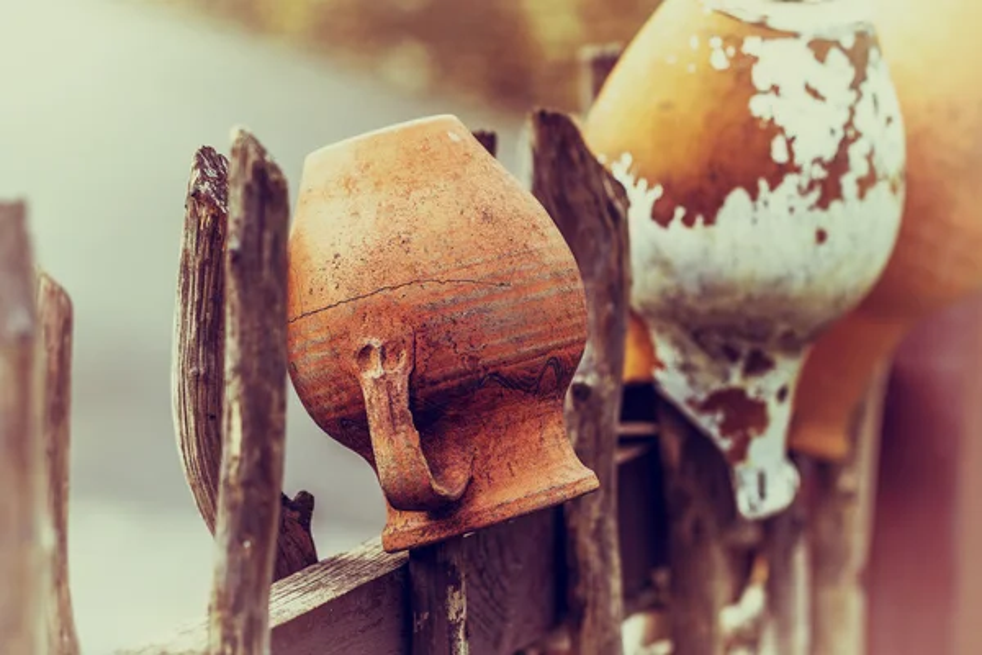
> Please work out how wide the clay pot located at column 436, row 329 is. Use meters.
0.161 meters.
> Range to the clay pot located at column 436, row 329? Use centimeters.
112.1 centimeters.
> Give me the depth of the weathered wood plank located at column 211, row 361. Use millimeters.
1161 millimeters.
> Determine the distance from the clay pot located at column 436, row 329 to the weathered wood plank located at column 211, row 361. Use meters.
0.130 meters.
